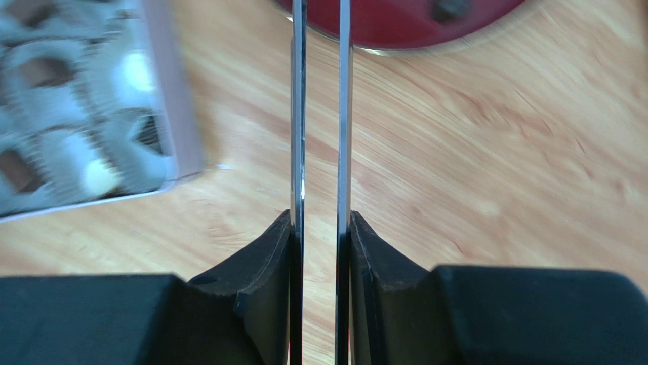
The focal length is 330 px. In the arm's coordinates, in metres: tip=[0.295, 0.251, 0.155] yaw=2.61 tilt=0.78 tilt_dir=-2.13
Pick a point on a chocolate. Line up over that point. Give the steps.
Chocolate: pixel (46, 71)
Going straight down, the gripper lands at: (317, 184)
Gap right in the picture ≈ -0.198 m
Gap up in the picture ≈ 0.091 m
Picture right, in the arm's axes = (cos(yaw), sin(yaw)) = (cos(2.61), sin(2.61)) = (-0.862, 0.507)
Picture up, in the arm's axes = (-sin(yaw), cos(yaw)) = (-0.507, -0.862)
Move = gap right * picture right + gap up * picture up = -0.198 * (-0.862, 0.507) + 0.091 * (-0.507, -0.862) = (0.125, -0.179) m
Target = tip + move = (0.295, 0.251) + (0.125, -0.179) = (0.420, 0.072) m
Distance to move = sqrt(0.125^2 + (-0.179)^2) = 0.218 m
Lined up before the move (within 0.02 m)? 0.218 >= 0.02, so no
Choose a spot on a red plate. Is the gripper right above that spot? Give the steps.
Red plate: pixel (395, 24)
Going straight down, the gripper lands at: (317, 184)
Gap right in the picture ≈ 0.065 m
Gap up in the picture ≈ 0.132 m
Picture right, in the arm's axes = (cos(yaw), sin(yaw)) = (cos(2.61), sin(2.61)) = (-0.862, 0.507)
Picture up, in the arm's axes = (-sin(yaw), cos(yaw)) = (-0.507, -0.862)
Move = gap right * picture right + gap up * picture up = 0.065 * (-0.862, 0.507) + 0.132 * (-0.507, -0.862) = (-0.123, -0.081) m
Target = tip + move = (0.295, 0.251) + (-0.123, -0.081) = (0.172, 0.170) m
Distance to move = sqrt((-0.123)^2 + (-0.081)^2) = 0.147 m
Lined up (within 0.02 m)? 0.147 >= 0.02, so no
